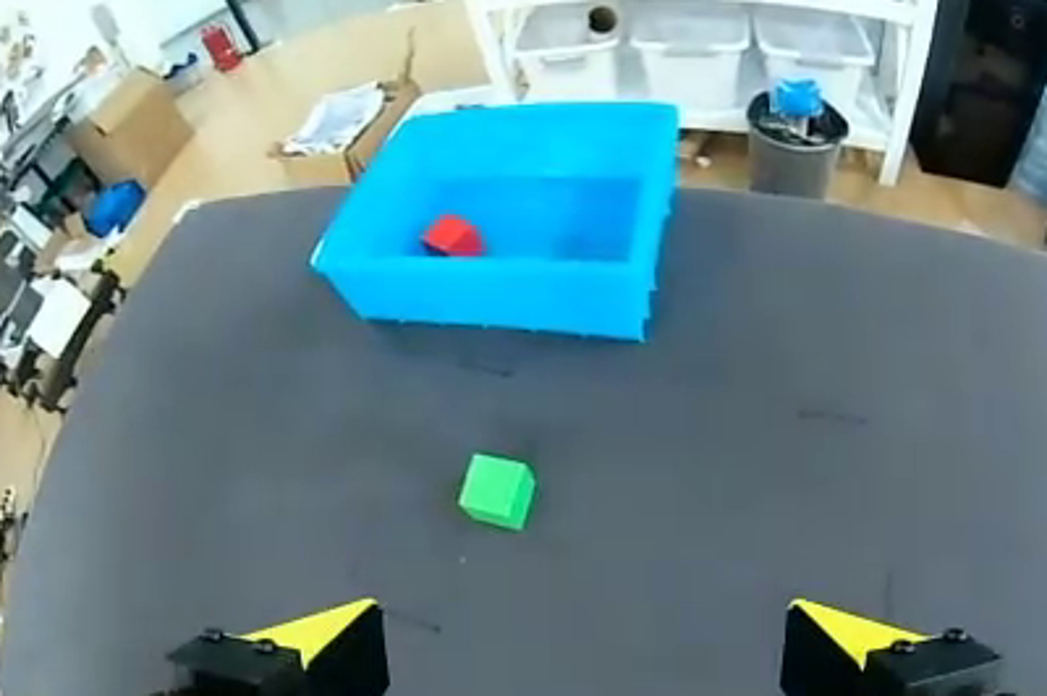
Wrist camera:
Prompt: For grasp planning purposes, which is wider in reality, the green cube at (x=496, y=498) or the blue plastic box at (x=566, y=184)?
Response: the blue plastic box

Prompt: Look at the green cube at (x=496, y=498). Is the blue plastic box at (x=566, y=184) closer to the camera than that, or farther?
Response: farther

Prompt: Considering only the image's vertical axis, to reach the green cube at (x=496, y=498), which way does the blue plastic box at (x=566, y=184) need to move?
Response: down

